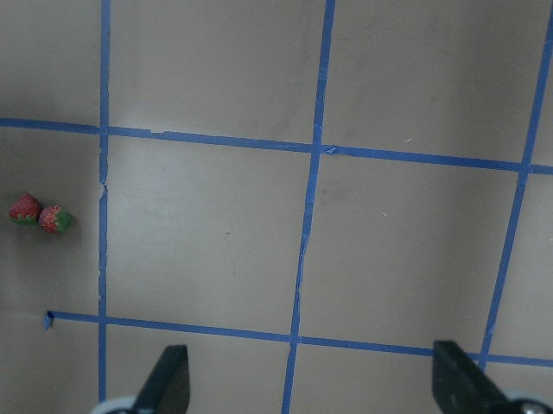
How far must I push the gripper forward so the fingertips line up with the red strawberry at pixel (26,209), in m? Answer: 0.299
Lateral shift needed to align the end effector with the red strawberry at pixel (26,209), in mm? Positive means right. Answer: -303
